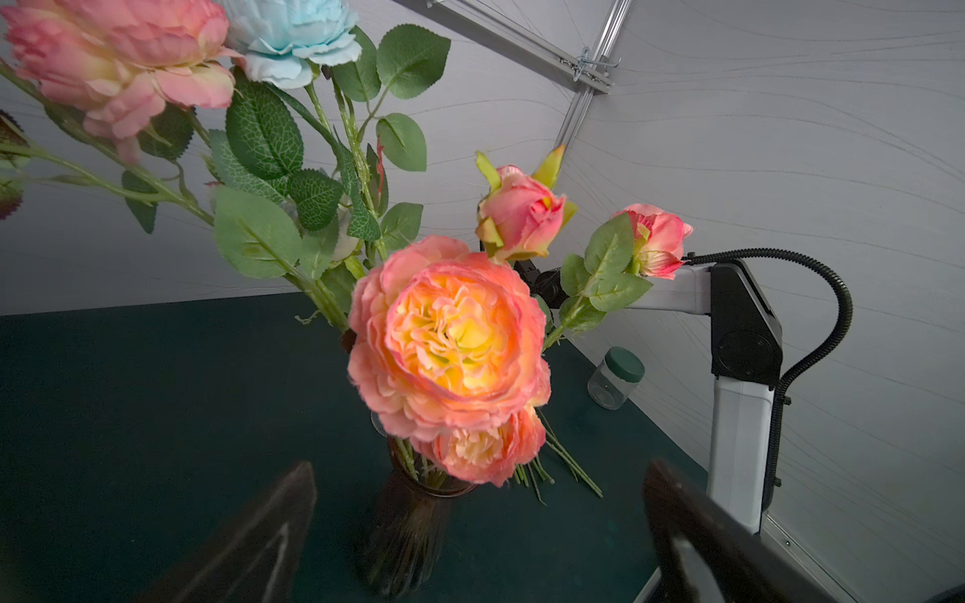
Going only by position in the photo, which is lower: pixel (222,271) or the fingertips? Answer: The fingertips are lower in the photo.
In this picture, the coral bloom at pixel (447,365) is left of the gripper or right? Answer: For the coral bloom at pixel (447,365), it's left.
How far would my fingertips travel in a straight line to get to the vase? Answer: Looks like 31.9 cm.
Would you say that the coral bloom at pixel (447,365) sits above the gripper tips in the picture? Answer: Yes.
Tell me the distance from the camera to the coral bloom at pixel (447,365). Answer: 13.1 cm.
